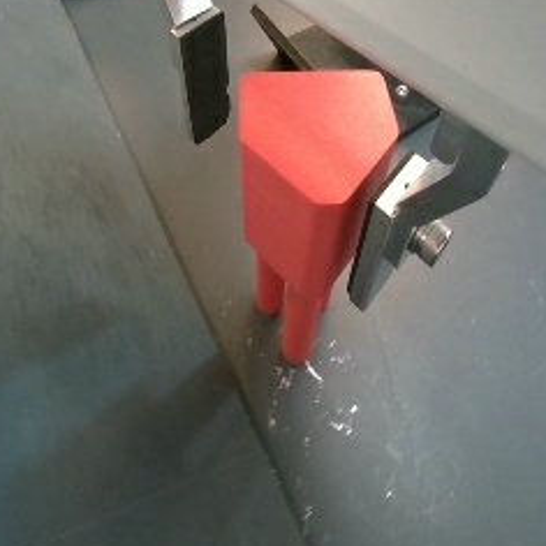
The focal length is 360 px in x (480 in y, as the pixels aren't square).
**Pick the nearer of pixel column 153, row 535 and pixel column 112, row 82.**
pixel column 153, row 535

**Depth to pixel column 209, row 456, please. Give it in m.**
0.138 m

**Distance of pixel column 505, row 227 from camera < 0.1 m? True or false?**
false

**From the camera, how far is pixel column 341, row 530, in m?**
0.158 m

